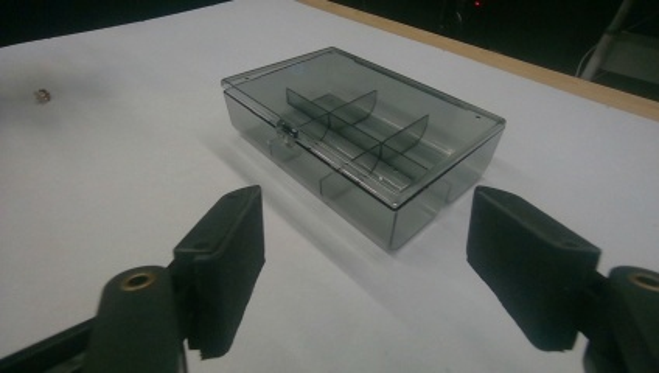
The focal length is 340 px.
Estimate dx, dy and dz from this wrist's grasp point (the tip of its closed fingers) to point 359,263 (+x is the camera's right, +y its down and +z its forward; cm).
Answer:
(1.0, 3.8, 9.3)

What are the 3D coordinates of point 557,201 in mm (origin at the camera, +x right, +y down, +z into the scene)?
(168, 10, 247)

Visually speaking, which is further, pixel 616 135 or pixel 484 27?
pixel 484 27

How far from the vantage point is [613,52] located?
1298 mm

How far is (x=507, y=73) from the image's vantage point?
0.401 metres

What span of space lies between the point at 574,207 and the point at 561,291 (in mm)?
218

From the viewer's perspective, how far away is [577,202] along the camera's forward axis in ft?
0.807

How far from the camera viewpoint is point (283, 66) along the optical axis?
0.978ft

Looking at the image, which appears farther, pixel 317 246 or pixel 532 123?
pixel 532 123

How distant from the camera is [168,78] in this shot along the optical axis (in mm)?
388

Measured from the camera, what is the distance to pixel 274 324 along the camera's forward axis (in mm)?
177

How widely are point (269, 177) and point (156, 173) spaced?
91mm

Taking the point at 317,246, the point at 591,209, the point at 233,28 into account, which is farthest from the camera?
the point at 233,28

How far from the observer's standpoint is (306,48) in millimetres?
454

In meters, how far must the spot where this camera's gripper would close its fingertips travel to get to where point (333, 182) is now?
0.100

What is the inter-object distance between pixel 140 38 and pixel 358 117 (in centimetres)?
37.2

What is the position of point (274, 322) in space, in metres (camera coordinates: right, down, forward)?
(-0.029, 0.071, 0.177)

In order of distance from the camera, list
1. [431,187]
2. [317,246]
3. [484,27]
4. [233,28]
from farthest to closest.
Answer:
[484,27]
[233,28]
[317,246]
[431,187]

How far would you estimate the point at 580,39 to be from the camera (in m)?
1.442

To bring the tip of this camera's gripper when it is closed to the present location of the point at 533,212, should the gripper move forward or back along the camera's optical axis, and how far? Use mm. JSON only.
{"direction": "back", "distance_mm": 30}

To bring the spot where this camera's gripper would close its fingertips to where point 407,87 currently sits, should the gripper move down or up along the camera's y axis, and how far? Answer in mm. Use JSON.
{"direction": "up", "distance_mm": 91}

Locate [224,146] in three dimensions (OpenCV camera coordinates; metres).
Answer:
(-0.089, -0.035, 0.290)

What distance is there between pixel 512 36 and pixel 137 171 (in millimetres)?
1946

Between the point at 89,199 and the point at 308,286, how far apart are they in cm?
17.7

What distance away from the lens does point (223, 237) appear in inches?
2.78

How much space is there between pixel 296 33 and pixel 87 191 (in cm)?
36.3

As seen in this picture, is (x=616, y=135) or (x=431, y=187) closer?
(x=431, y=187)
